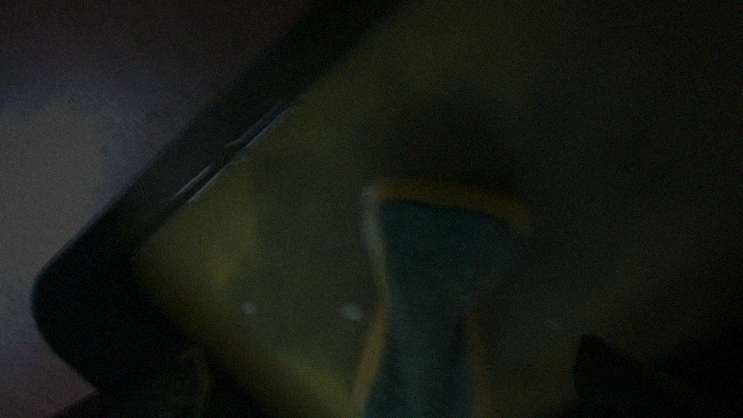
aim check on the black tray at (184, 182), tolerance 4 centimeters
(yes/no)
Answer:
no
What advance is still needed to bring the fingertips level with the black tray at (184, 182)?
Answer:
6.6 centimeters
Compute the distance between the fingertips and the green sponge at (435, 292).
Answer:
4.3 centimeters
